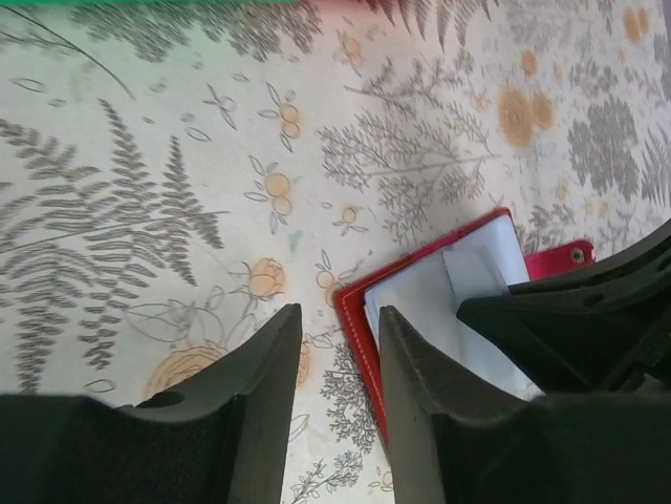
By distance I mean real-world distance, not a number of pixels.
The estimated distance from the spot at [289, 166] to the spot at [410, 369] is 15 centimeters.
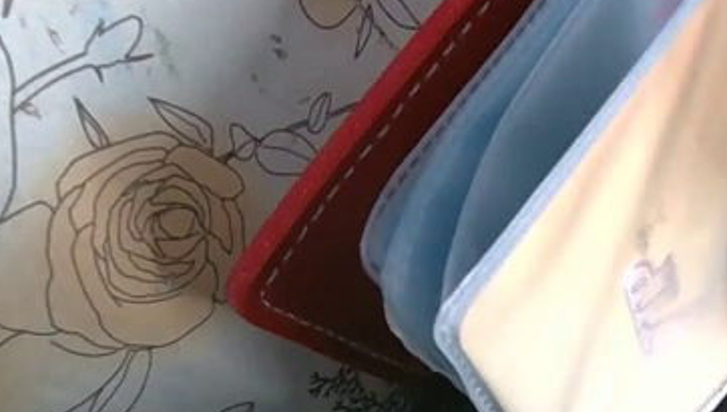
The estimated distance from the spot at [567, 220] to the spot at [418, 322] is 2 centimeters.
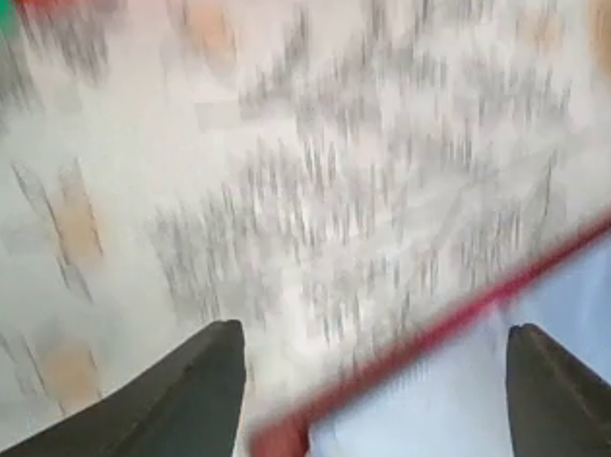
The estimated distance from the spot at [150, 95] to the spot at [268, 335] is 7 centimeters.
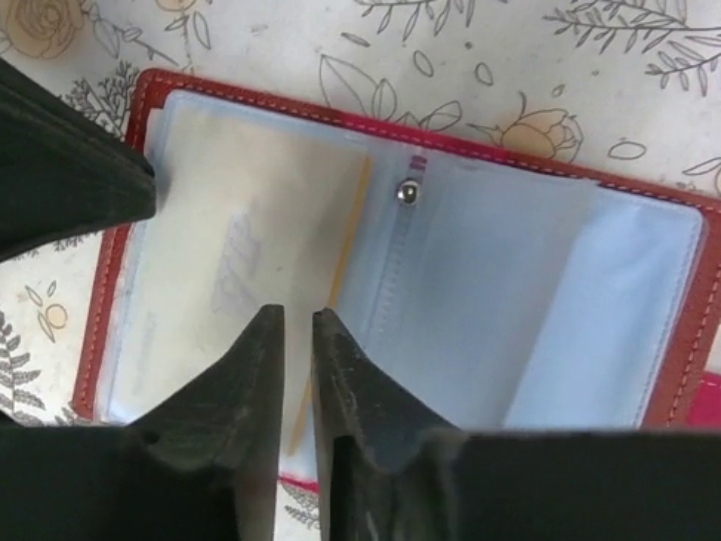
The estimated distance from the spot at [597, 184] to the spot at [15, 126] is 13 centimeters.
